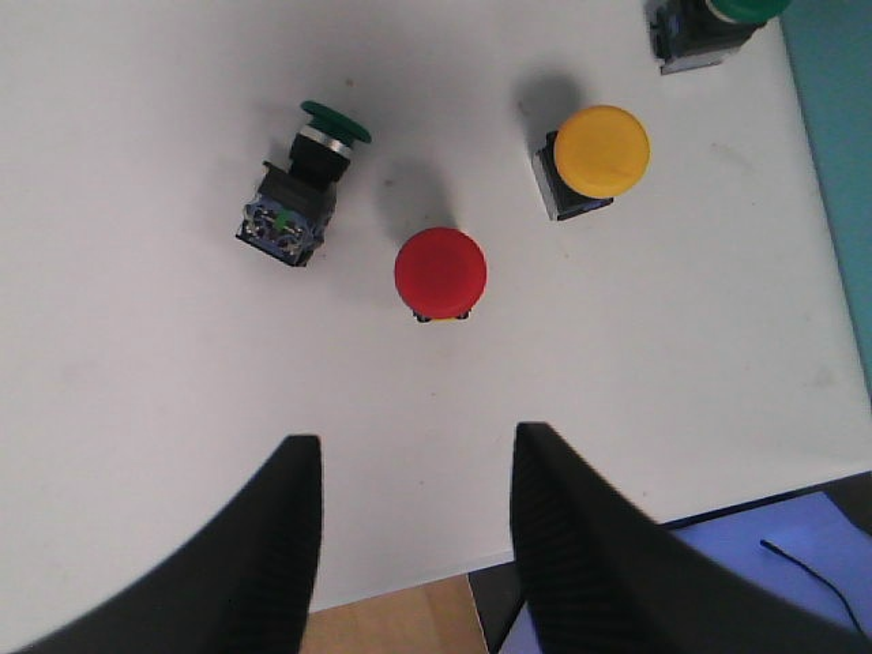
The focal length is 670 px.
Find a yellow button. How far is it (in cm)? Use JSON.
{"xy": [601, 146], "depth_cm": 26.9}
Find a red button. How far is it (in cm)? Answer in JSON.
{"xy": [440, 271], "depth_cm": 26.9}
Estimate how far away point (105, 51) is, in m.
0.35
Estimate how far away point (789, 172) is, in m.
0.35
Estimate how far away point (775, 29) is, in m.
0.35
